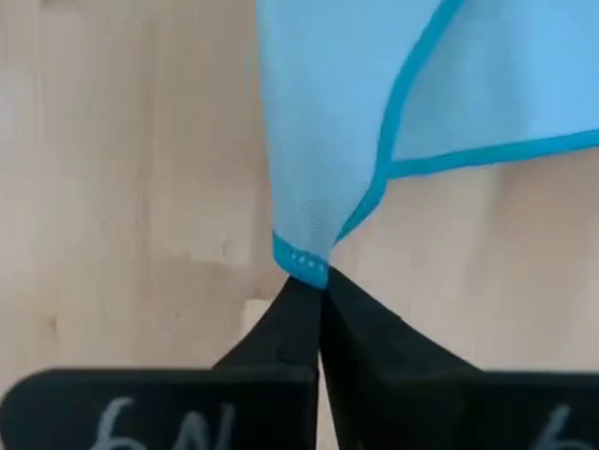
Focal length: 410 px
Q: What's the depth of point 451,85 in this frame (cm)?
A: 15.0
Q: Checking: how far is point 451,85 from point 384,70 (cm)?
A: 2.5
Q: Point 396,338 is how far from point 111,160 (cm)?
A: 14.0
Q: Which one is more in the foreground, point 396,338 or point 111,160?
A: point 396,338
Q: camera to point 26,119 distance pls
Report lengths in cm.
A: 15.8
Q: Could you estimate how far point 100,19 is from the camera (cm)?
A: 14.7
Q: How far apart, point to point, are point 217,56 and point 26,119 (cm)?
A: 8.4
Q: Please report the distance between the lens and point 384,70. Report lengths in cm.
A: 14.9
